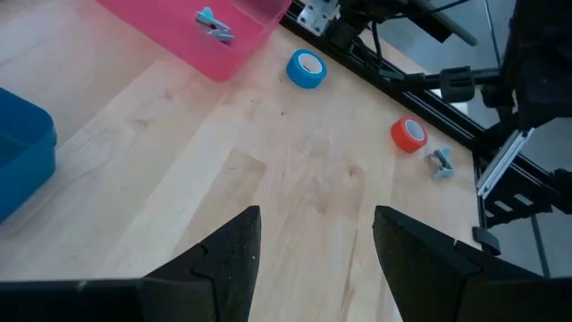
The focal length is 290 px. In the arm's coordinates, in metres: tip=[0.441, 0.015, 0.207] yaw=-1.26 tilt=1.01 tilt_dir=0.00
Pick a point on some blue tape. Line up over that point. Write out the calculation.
Blue tape: pixel (307, 69)
Where the gripper would land: (201, 298)
Error right in the image ≈ 0.100 m
Error up in the image ≈ 0.326 m
Image right, in the arm's axes = (cos(yaw), sin(yaw)) = (cos(-1.26), sin(-1.26)) = (0.306, -0.952)
Image up, in the arm's axes = (-sin(yaw), cos(yaw)) = (0.952, 0.306)
Move = error right × image right + error up × image up = 0.100 × (0.306, -0.952) + 0.326 × (0.952, 0.306) = (0.341, 0.005) m
Target = tip + move = (0.441, 0.015) + (0.341, 0.005) = (0.782, 0.020) m
Length of the move = √(0.341² + 0.005²) = 0.341 m
Lined up already (within 0.02 m)? 0.341 ≥ 0.02, so no
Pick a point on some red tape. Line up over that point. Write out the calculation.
Red tape: pixel (408, 134)
Where the gripper would land: (201, 298)
Error right in the image ≈ 0.292 m
Error up in the image ≈ 0.263 m
Image right, in the arm's axes = (cos(yaw), sin(yaw)) = (cos(-1.26), sin(-1.26)) = (0.306, -0.952)
Image up, in the arm's axes = (-sin(yaw), cos(yaw)) = (0.952, 0.306)
Move = error right × image right + error up × image up = 0.292 × (0.306, -0.952) + 0.263 × (0.952, 0.306) = (0.340, -0.198) m
Target = tip + move = (0.441, 0.015) + (0.340, -0.198) = (0.781, -0.183) m
Length of the move = √(0.340² + (-0.198)²) = 0.393 m
Lined up already (within 0.02 m)? 0.393 ≥ 0.02, so no
